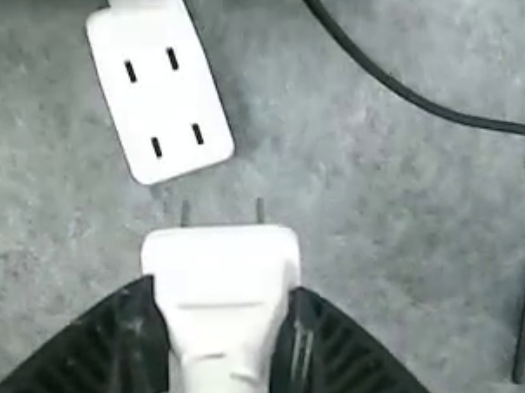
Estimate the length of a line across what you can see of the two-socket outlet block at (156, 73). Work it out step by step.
True size ≈ 3.0 cm
Edges: (102, 92), (206, 56)
Apparent size = sqrt((206 - 102)^2 + (92 - 56)^2) = 110 px
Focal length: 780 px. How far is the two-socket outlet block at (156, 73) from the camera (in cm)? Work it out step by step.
Depth = focal length * true size / apparent size = 780 * 3.0 / 110 = 21.3 cm
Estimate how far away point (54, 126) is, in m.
0.234
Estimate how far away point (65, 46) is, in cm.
23.0
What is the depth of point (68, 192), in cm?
23.9
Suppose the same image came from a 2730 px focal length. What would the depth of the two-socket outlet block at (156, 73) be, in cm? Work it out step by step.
Depth = focal length * true size / apparent size = 2730 * 3.0 / 110 = 74.5 cm
